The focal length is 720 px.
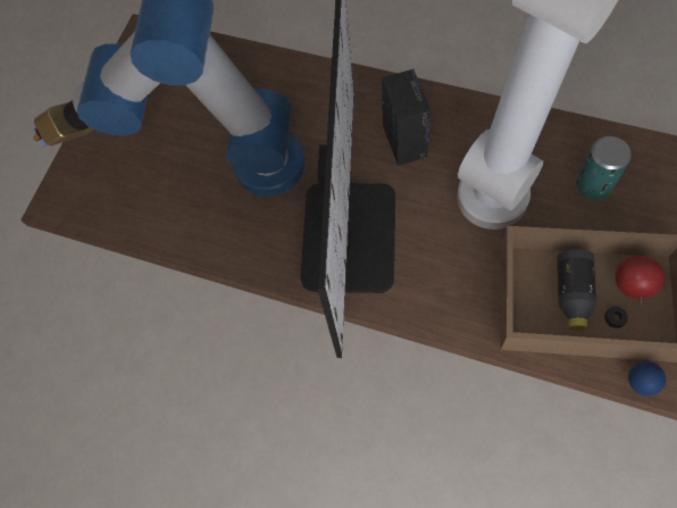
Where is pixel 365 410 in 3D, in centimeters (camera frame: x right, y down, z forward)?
(7.3, 42.7, 194.8)

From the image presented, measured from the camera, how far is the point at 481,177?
1218 mm

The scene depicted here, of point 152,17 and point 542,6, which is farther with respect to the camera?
point 152,17

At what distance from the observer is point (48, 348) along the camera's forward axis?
6.840 ft

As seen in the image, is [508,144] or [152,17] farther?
[508,144]

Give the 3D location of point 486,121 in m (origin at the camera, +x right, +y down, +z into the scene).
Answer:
(0.292, -0.262, 1.414)

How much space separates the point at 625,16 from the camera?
2.40 m

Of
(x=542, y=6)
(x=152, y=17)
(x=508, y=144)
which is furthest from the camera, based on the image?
(x=508, y=144)

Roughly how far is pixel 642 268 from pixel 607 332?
12.4 cm

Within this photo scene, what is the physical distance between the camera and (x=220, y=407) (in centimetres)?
198.0

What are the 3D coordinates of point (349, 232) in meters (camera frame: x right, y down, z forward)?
(0.020, -0.040, 1.330)

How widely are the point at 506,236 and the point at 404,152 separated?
253 mm

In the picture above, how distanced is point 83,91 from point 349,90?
1.450ft

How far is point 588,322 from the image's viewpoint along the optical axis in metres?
1.24

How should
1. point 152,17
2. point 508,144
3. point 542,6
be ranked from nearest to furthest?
point 542,6, point 152,17, point 508,144

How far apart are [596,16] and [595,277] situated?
51.9 cm

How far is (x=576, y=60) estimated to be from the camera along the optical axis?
92.34 inches

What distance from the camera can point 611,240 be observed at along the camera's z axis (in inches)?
48.59

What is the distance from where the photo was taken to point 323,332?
2.04 metres

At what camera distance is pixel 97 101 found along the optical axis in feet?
3.79

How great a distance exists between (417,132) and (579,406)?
101.0 centimetres

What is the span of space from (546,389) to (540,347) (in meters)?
0.80
